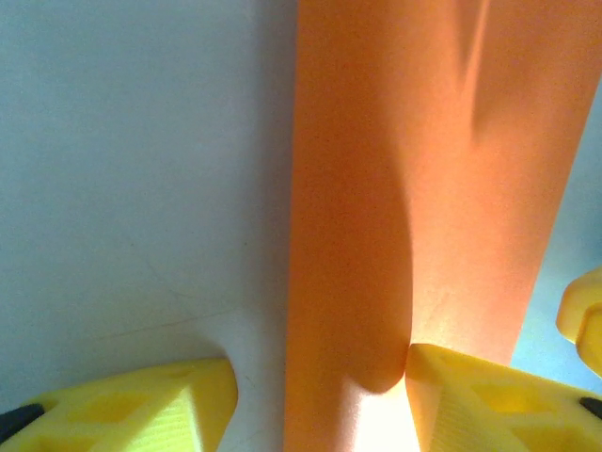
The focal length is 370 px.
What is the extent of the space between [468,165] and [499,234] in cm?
2.6

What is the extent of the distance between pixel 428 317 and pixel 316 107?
6.6 cm

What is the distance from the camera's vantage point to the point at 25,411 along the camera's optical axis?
0.06 metres

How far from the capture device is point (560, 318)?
9.9 cm

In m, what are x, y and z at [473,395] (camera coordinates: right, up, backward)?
(0.030, -0.030, -0.065)

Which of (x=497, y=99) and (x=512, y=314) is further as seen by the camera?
(x=512, y=314)

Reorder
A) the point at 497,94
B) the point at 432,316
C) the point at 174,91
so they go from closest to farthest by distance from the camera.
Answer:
the point at 174,91, the point at 497,94, the point at 432,316

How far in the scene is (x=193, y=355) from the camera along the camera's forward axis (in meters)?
0.08

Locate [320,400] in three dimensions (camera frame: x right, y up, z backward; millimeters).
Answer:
(5, -46, -97)

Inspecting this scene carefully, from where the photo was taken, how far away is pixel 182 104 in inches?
2.36

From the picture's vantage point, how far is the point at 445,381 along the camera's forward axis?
7.0 centimetres

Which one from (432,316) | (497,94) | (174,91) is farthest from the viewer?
(432,316)

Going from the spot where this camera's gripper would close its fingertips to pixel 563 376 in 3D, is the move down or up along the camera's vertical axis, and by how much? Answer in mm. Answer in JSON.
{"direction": "down", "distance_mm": 26}

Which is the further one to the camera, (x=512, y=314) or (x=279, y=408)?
(x=512, y=314)

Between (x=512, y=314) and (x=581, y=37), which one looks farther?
(x=512, y=314)

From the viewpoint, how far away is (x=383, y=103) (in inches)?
2.83

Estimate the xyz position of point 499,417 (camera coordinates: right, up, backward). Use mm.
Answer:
(32, -31, -58)

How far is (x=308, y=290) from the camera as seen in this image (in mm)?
83

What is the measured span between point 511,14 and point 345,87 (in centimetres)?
4.0

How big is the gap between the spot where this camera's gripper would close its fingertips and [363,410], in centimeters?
2.5

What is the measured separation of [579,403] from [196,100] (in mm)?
81

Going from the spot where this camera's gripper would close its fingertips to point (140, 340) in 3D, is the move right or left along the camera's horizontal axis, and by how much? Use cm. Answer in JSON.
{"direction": "left", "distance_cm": 3.4}

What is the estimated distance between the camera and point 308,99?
0.07m

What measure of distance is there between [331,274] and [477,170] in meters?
0.04

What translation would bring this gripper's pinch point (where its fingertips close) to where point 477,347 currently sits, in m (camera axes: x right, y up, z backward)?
(0.054, -0.004, -0.023)

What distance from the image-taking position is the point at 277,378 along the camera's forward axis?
0.09 m
